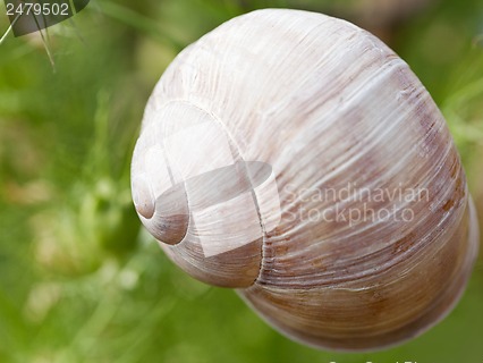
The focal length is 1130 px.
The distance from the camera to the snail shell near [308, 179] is 116 millimeters.
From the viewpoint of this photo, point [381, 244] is 119 millimeters away.
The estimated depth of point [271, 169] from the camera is 117 millimeters.
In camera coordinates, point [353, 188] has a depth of 117 millimeters.
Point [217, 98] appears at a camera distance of 119 millimeters.
